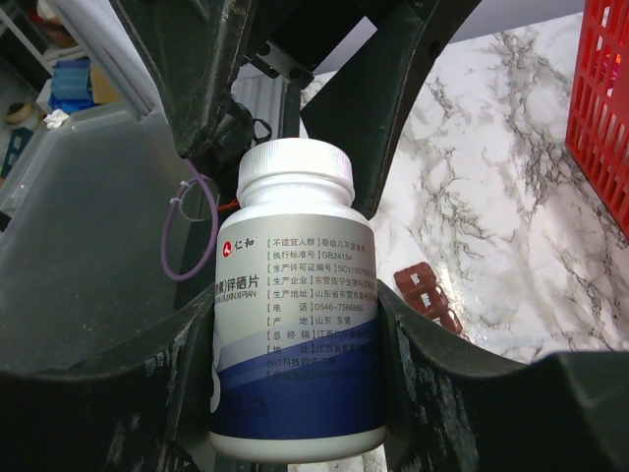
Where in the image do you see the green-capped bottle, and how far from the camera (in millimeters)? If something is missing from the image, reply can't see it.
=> can't see it
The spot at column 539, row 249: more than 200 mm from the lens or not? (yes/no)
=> Yes.
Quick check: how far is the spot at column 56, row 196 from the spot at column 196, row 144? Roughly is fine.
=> Approximately 747 mm.
